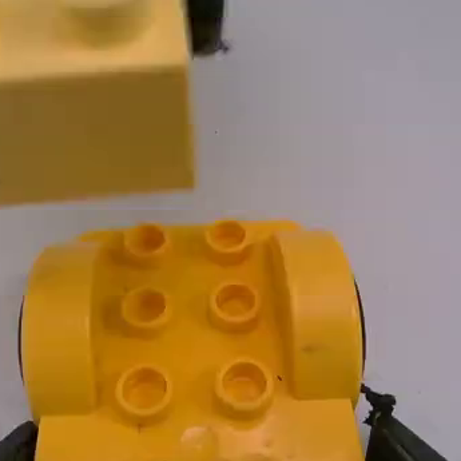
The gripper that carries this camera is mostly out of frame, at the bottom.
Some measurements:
What's the left/right, up/down, in/out move that gets the jaws onto the paler yellow block @ (23, 79) (centimeters)?
Answer: 1.8 left; 6.6 up; 1.8 back
